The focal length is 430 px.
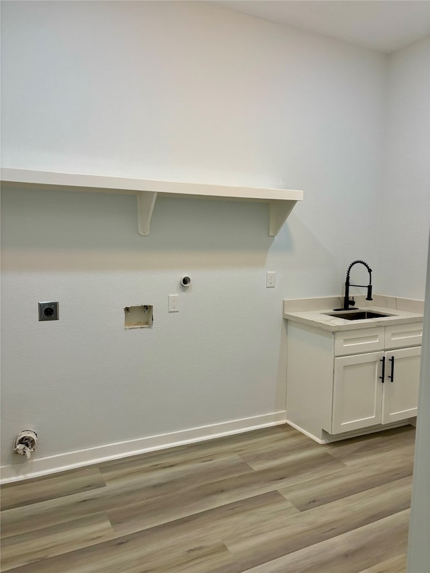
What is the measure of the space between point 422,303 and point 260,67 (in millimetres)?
2036

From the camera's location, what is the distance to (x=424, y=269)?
3.26m

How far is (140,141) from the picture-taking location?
255cm

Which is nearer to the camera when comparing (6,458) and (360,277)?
(6,458)

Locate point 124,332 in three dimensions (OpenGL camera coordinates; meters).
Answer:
(-0.55, -0.28, -2.61)

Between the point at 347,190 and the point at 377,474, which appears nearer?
the point at 377,474

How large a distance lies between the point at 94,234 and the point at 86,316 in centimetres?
48

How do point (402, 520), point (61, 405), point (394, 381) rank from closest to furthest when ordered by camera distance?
point (402, 520), point (61, 405), point (394, 381)

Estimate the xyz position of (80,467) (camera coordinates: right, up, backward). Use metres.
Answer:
(-0.79, -1.06, -2.53)

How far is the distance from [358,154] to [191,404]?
226 centimetres

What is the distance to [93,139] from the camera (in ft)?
7.97

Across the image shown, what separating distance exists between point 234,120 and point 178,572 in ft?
8.25

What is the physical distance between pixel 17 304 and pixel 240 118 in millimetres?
1805

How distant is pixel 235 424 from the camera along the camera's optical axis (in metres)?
3.01

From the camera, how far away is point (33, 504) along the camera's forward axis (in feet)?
7.13

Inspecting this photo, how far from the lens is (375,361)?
2928 mm

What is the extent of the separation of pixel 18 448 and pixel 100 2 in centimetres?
248

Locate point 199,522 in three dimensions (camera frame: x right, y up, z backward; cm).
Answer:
(-8, -113, -205)

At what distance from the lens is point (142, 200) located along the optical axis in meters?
2.53

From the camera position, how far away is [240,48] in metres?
2.79

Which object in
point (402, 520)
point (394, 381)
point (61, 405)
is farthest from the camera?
point (394, 381)

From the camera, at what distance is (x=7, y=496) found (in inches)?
88.0

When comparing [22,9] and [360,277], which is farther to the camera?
[360,277]
